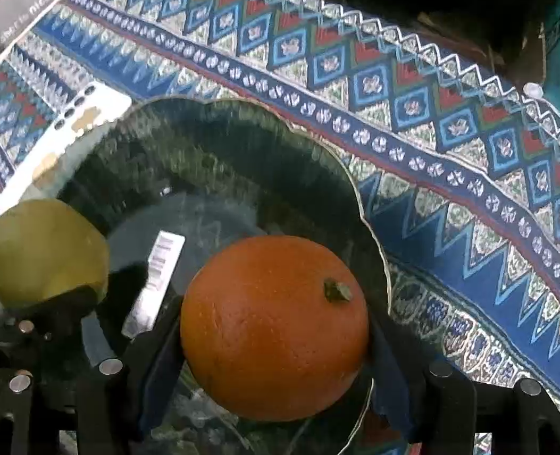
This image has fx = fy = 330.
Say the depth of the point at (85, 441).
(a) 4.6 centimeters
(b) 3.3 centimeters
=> a
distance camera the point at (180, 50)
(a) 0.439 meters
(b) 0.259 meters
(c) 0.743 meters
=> b
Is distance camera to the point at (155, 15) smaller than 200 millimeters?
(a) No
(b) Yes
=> a
